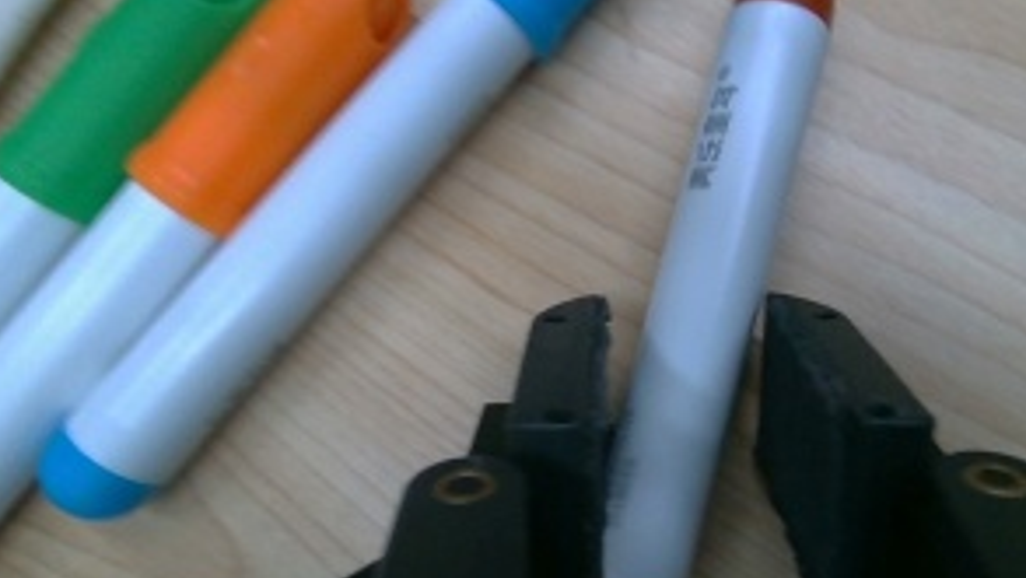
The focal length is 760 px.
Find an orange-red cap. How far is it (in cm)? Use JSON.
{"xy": [327, 26], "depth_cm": 10.5}
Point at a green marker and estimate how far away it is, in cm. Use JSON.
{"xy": [162, 33], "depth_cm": 10.5}
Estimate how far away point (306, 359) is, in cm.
11.4
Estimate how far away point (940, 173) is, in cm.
11.5
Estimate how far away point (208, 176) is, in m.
0.103
